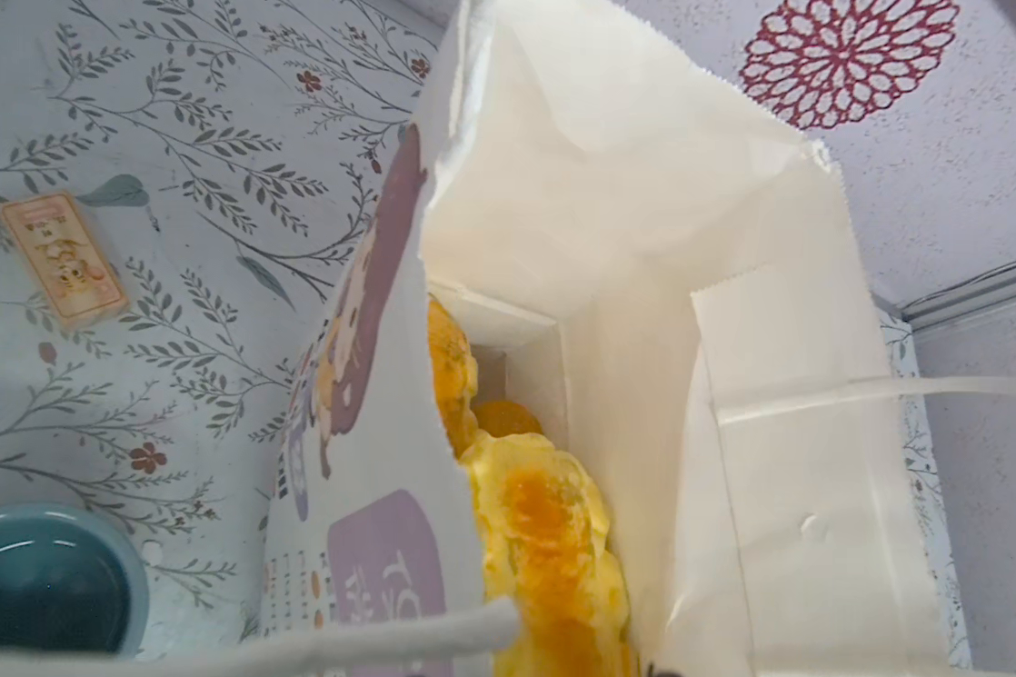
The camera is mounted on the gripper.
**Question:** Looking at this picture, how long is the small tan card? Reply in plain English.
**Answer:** Roughly 0.06m.

